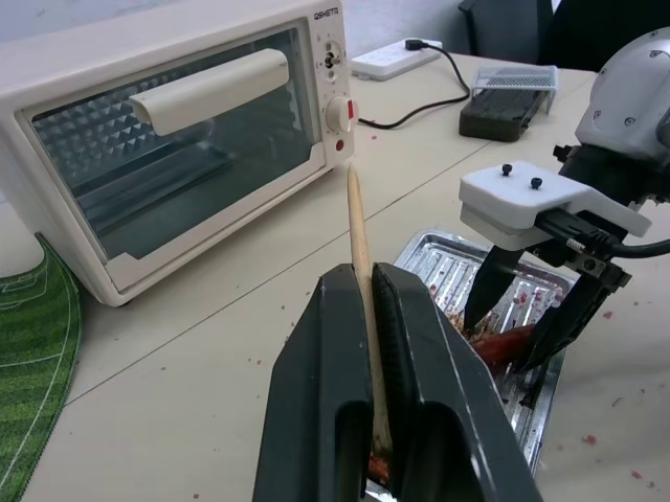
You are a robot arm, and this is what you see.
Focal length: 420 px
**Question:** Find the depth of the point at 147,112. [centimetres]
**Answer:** 27

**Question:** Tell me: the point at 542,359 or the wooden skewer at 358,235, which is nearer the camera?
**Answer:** wooden skewer at 358,235

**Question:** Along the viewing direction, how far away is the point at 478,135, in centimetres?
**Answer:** 56

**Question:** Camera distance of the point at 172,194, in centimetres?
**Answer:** 34

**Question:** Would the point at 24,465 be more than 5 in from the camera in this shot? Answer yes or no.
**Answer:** yes

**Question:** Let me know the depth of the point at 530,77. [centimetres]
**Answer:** 60

